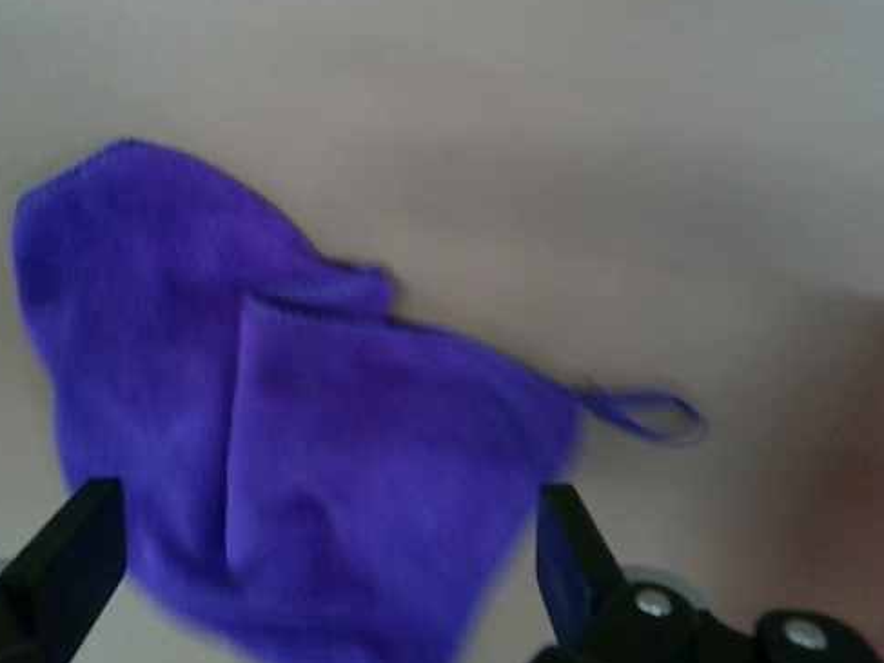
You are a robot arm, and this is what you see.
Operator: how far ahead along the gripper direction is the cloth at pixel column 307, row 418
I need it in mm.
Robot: 88 millimeters
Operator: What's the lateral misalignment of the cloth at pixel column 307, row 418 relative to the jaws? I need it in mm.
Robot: Left by 16 millimeters
